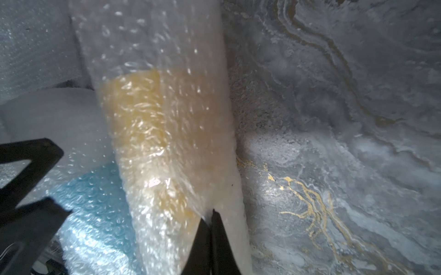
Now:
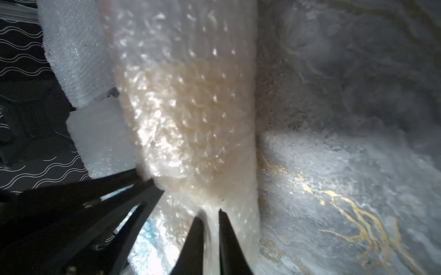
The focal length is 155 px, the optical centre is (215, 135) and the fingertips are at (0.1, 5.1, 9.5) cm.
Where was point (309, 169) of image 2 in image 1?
[272, 160]
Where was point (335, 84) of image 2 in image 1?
[290, 92]
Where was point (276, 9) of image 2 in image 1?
[249, 30]
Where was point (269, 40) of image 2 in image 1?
[243, 53]
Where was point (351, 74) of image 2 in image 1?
[300, 85]
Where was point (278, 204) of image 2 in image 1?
[247, 195]
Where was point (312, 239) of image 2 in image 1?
[274, 223]
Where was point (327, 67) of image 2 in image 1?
[284, 79]
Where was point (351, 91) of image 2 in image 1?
[300, 98]
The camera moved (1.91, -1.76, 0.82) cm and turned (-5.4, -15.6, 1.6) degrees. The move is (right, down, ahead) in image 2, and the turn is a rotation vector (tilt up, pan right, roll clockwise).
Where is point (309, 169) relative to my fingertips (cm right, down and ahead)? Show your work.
Same point in image 1: (272, 160)
Lens distortion: small
With the camera's turn undone = (272, 160) rotated by (5.4, 15.6, -1.6) degrees = (326, 145)
Shift in y = 145 - 169 = -24 px
Pixels from centre = 145 - 135 = 10 px
Depth = (focal length * move down - pixels from centre * move ahead) / shift = (155 * (-1.76) - 10 * 0.82) / (-24) = (-272.8 - 8.2) / (-24) = -281 / (-24) = 11.7 cm
Right of the camera ~ 7.2 cm
Down from the camera ~ 2.4 cm
From the fingertips = (right, down, depth) - fingertips = (7.2, 2.4, 11.7) - (0.1, 5.1, 9.5) = (7.1, -2.7, 2.2) cm
Between the fingers? no
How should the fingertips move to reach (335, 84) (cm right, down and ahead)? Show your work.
Same point in image 1: (290, 92)
Lens distortion: small
With the camera's turn undone = (290, 92) rotated by (5.4, 15.6, -1.6) degrees = (354, 62)
Shift in y = 62 - 84 = -22 px
Pixels from centre = 62 - 135 = -73 px
Depth = (focal length * move down - pixels from centre * move ahead) / shift = (155 * (-1.76) - (-73) * 0.82) / (-22) = (-272.8 - (-59.86)) / (-22) = -212.94 / (-22) = 9.7 cm
Right of the camera ~ 7.5 cm
Down from the camera ~ -3.0 cm
From the fingertips = (right, down, depth) - fingertips = (7.5, -3.0, 9.7) - (0.1, 5.1, 9.5) = (7.4, -8.1, 0.2) cm
Between the fingers? no
